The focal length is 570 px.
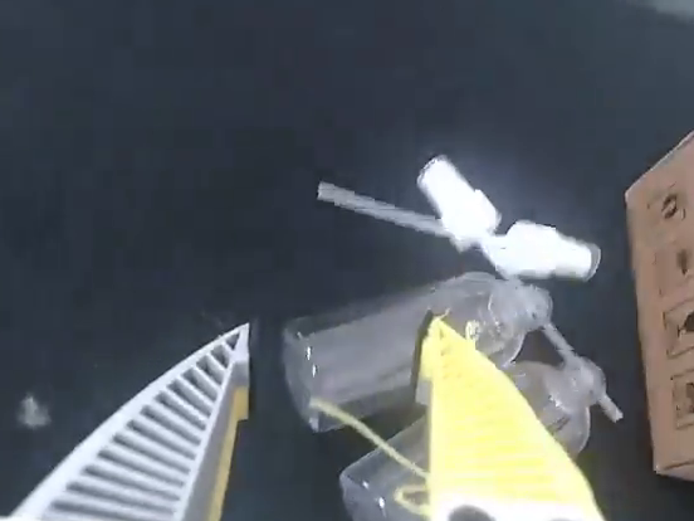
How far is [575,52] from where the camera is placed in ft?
1.21

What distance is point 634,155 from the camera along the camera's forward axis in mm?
337

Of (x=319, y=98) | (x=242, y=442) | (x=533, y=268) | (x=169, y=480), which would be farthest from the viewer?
(x=319, y=98)

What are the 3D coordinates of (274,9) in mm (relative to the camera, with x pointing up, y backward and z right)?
(144, -328, -42)

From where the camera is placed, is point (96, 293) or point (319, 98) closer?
point (96, 293)

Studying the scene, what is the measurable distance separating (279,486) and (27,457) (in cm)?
8.9

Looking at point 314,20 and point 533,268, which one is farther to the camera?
point 314,20

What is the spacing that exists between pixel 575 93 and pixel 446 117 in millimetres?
90

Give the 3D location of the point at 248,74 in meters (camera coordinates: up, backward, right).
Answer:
(0.098, -0.299, -0.052)

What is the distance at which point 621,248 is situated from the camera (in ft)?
0.99

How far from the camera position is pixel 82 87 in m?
0.27

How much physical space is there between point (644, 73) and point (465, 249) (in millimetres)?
199

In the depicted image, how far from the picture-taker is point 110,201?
24.6 centimetres

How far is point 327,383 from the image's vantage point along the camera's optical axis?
195 millimetres

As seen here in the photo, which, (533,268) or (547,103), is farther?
(547,103)

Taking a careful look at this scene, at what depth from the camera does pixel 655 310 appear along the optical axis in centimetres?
26.8

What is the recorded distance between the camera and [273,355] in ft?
0.76

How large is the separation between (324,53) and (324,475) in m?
0.22

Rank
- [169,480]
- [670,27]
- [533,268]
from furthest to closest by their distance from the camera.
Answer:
[670,27] → [533,268] → [169,480]

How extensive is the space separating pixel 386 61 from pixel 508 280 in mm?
145

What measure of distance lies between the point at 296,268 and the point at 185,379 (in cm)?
14.5

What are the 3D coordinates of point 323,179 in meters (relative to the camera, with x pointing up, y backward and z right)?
(0.040, -0.279, -0.011)

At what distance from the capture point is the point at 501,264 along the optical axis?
274mm
